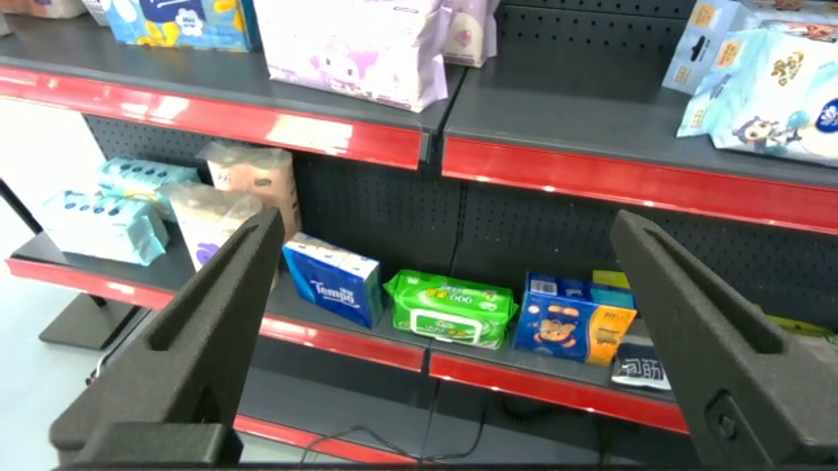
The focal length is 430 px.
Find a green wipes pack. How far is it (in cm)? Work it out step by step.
Pixel: (449, 309)
Edge pixels: (394, 299), (509, 321)
Apparent size = sqrt((509 - 394)^2 + (321 - 299)^2) = 117 px
Real size ≈ 17.2 cm
Distance = focal length * real size / apparent size = 430 * 17.2 / 117 = 63.2 cm
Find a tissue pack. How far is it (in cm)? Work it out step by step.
Pixel: (97, 226)
Edge pixels: (98, 257), (109, 198)
Apparent size = sqrt((109 - 98)^2 + (257 - 198)^2) = 60 px
Real size ≈ 10.8 cm
Distance = focal length * real size / apparent size = 430 * 10.8 / 60 = 77.4 cm
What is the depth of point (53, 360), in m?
1.07
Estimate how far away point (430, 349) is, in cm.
68.0
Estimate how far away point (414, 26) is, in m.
0.41
